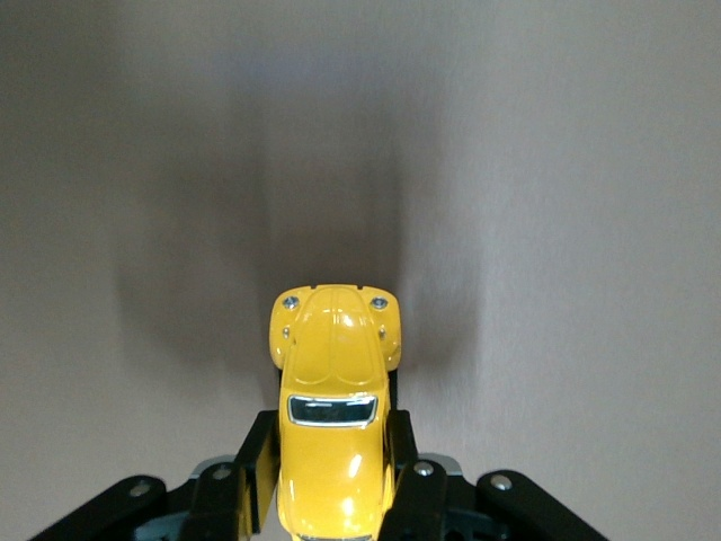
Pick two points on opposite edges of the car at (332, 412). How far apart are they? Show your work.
Physical size: about 3.2 cm
Edges: (278, 412), (388, 412)
Size in the image = 388 - 278 = 110 px
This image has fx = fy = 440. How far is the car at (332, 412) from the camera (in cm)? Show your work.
Distance = focal length * physical size / size in the image = 440 * 3.2 / 110 = 12.8 cm
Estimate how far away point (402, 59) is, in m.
0.158
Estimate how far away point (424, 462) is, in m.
0.117
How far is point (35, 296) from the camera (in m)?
0.174
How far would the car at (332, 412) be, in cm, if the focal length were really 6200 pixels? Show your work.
Distance = focal length * physical size / size in the image = 6200 * 3.2 / 110 = 180.4 cm
